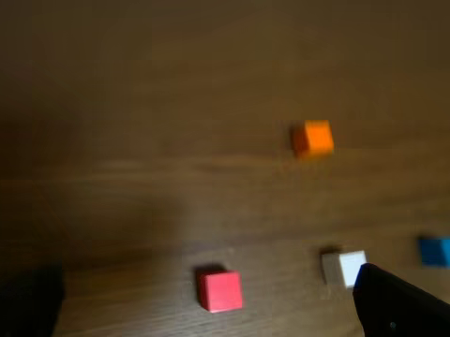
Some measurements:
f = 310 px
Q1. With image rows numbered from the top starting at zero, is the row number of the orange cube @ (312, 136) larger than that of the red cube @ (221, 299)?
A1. No.

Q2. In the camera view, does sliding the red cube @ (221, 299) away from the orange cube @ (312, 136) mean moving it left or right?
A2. Left.

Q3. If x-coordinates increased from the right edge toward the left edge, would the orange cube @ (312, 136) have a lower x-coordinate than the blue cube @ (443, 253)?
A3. No.

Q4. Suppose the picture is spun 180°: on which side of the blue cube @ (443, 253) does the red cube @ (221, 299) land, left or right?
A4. Right.

